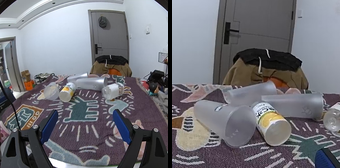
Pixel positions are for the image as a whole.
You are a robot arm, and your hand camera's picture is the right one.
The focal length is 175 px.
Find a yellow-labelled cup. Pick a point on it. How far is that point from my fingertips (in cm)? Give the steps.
Where the fingertips would meet: at (240, 143), depth ≈ 13.1 cm
Yellow-labelled cup: at (271, 124), depth ≈ 33.9 cm
Ahead = object depth - fingertip depth = 33.9 - 13.1 = 20.8 cm
Right of the fingertips ≈ 6.0 cm
Down from the fingertips ≈ 1.6 cm
Total distance = sqrt(ahead^2 + right^2 + down^2) = sqrt(20.8^2 + 6.0^2 + 1.6^2) = 21.7 cm
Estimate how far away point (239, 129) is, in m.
0.334
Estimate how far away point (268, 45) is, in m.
1.878
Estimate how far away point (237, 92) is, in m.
0.535
